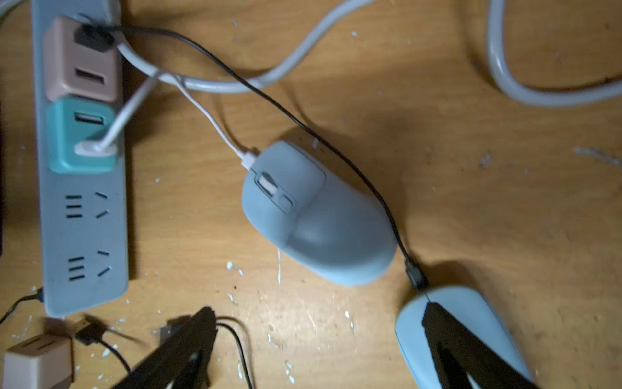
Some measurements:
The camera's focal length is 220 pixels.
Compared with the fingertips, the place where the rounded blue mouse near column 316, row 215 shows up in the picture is higher.
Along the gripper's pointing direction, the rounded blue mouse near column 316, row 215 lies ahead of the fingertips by 4.2 centimetres.
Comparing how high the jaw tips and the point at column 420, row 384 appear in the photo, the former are higher.
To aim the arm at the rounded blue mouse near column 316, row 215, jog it 0.0 centimetres right and 2.2 centimetres up.
